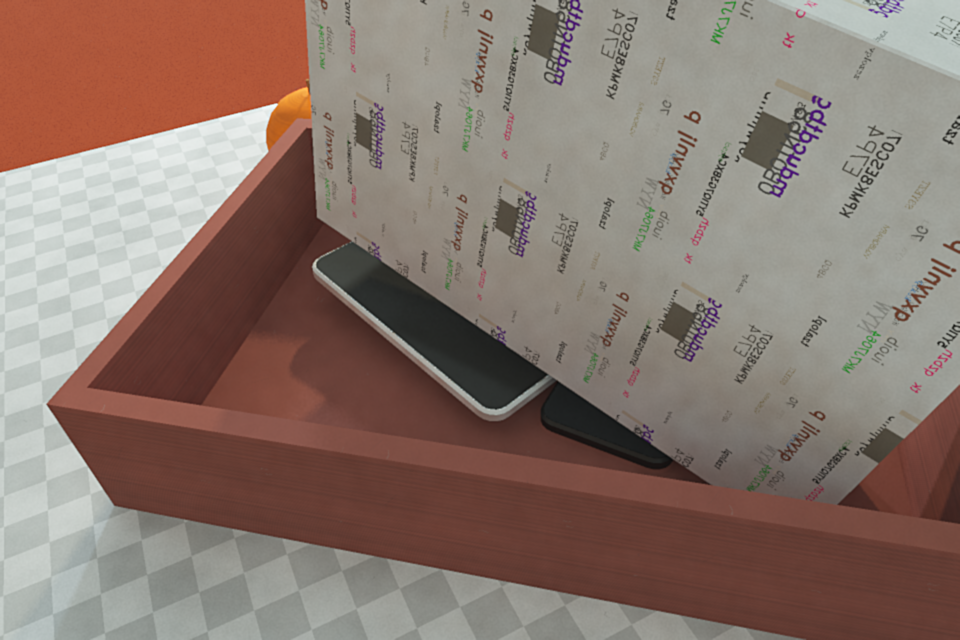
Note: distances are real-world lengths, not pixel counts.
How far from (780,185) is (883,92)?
41 millimetres

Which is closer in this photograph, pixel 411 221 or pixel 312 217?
pixel 411 221

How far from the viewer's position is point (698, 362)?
0.985ft

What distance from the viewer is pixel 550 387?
1.315ft

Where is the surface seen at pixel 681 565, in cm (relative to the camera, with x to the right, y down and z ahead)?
(7.7, 9.4, 28.1)

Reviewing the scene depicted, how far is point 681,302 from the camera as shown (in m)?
0.289

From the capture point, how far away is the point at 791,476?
0.303 meters

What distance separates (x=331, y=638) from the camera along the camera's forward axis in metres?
0.307

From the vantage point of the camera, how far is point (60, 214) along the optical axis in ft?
1.856

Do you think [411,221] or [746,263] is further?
[411,221]

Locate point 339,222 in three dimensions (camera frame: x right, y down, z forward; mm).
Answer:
(-78, -54, 411)

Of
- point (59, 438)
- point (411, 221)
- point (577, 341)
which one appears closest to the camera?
point (577, 341)

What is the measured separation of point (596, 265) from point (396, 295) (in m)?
0.152

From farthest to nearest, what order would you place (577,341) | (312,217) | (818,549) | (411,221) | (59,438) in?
1. (312,217)
2. (59,438)
3. (411,221)
4. (577,341)
5. (818,549)

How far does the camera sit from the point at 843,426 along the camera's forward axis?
0.273m

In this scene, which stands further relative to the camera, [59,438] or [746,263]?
[59,438]

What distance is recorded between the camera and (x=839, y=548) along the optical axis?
0.252 meters

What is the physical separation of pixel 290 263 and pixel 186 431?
0.672 ft

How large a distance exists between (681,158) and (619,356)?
104 mm

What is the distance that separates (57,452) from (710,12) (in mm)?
374

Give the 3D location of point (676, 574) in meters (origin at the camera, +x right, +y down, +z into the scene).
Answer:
(0.076, 0.099, 0.286)

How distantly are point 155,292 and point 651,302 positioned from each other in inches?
9.42

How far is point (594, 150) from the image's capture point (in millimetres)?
275
